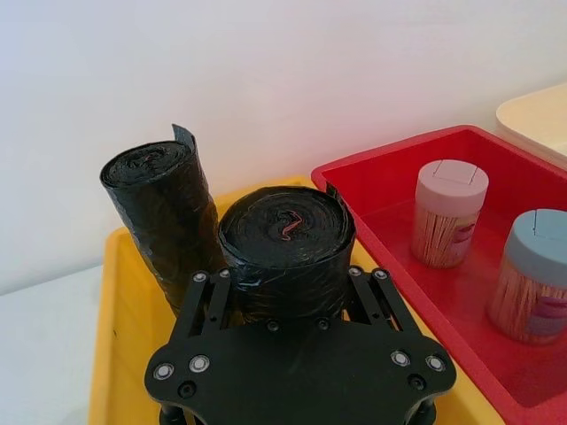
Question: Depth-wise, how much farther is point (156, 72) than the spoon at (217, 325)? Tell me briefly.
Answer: I can't spot any spoon.

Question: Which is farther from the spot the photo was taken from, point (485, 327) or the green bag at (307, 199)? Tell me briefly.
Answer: This photo doesn't show any green bag.

Question: At what distance from the camera does the garbage bag at (285, 234) appear? Tell me briefly.
Answer: The garbage bag at (285, 234) sits about 0.127 metres away.

Question: how far apart point (535, 249) and point (284, 65)
Tell me briefly.
Answer: That's roughly 0.245 metres.

